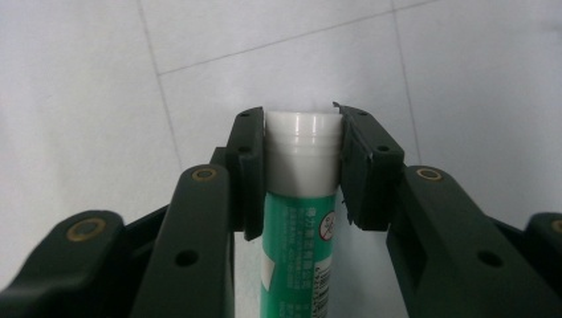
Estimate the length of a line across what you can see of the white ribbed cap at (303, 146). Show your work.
Real size ≈ 2.8 cm
Opposite edges: (303, 113), (303, 196)
Size in pixels = 196 - 113 = 83 px
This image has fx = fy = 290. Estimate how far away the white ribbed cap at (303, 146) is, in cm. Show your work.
Distance from the camera = focal length × real size / size in pixels = 290 × 2.8 / 83 = 9.8 cm
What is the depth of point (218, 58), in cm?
11.3
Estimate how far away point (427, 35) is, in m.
0.100
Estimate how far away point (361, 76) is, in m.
0.106
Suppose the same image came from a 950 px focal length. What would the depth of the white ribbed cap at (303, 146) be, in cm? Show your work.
Distance from the camera = focal length × real size / size in pixels = 950 × 2.8 / 83 = 32.0 cm
